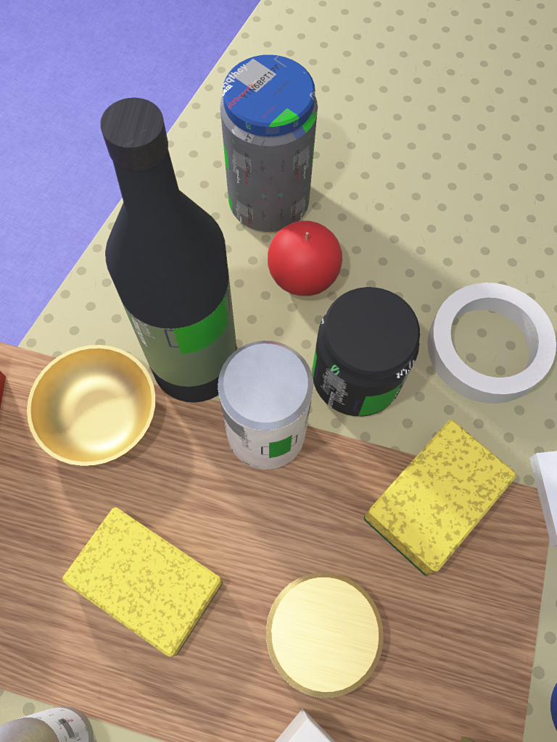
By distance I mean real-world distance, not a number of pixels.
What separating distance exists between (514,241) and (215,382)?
0.321 m

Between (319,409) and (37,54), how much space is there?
4.343ft

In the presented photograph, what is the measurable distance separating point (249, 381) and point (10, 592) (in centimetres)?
25.8

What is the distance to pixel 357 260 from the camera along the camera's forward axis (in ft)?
2.126

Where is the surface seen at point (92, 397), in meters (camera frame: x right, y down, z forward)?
(-0.160, 0.023, 0.590)

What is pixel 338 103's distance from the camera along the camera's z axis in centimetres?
71.7

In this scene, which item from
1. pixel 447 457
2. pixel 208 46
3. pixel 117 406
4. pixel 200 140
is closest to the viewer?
pixel 447 457

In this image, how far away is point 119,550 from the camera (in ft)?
1.700

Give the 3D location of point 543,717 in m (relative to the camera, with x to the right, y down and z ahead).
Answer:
(0.196, 0.256, 0.508)

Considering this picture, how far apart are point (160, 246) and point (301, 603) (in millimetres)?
278

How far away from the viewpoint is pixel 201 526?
0.555 metres

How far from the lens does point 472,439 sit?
547 millimetres

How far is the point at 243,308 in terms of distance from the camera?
0.628 meters

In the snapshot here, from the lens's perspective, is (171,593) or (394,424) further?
(394,424)

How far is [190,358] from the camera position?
50.3 cm

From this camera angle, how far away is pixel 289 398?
0.467m

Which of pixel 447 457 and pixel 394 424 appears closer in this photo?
pixel 447 457
